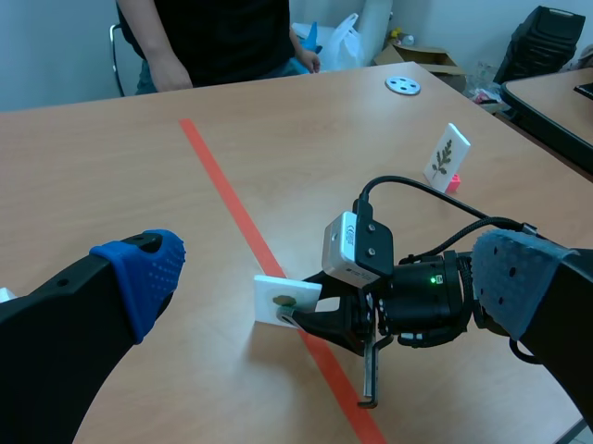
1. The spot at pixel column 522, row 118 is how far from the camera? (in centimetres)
81.9 centimetres or so.
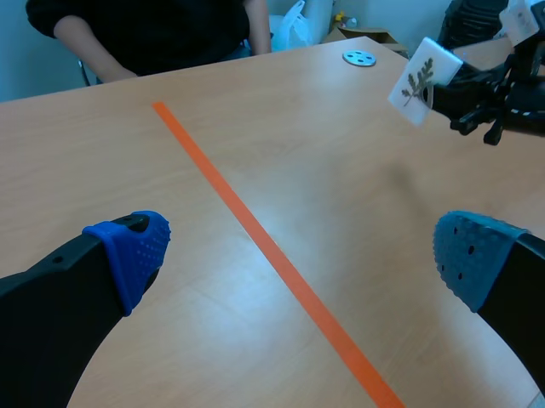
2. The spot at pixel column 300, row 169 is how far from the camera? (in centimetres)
45.9 centimetres or so.
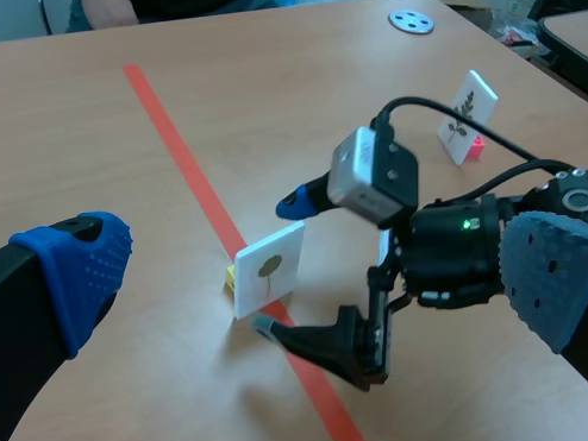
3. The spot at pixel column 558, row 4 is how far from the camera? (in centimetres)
211.0 centimetres or so.
